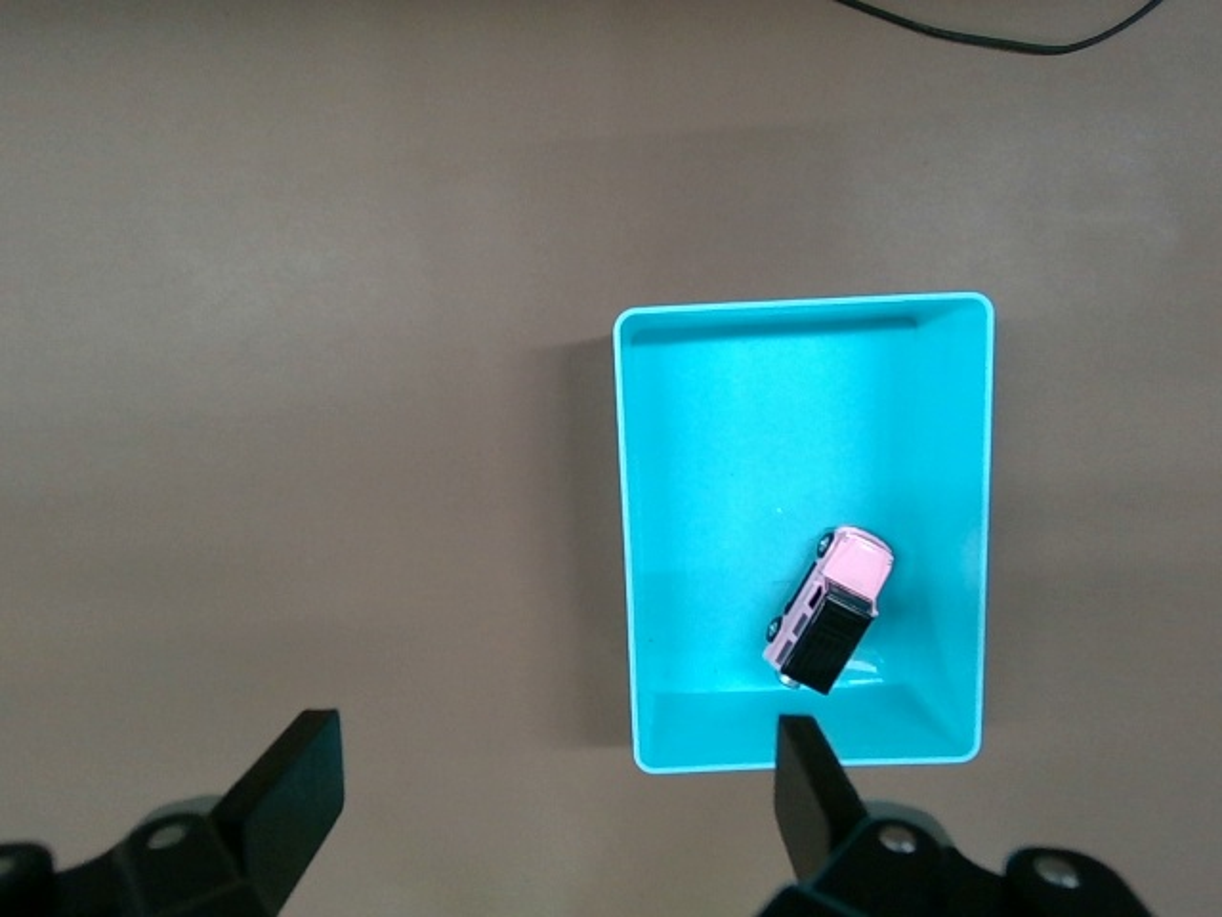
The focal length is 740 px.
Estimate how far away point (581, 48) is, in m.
0.532
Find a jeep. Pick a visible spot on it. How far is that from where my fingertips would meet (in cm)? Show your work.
Where the fingertips would meet: at (566, 730), depth ≈ 16.4 cm
Jeep: at (827, 608), depth ≈ 52.9 cm
Ahead = object depth - fingertip depth = 52.9 - 16.4 = 36.5 cm
Right of the fingertips ≈ 16.3 cm
Down from the fingertips ≈ 4.6 cm
Distance = sqrt(ahead^2 + right^2 + down^2) = sqrt(36.5^2 + 16.3^2 + 4.6^2) = 40.2 cm
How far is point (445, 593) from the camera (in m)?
0.597
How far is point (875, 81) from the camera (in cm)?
53.0
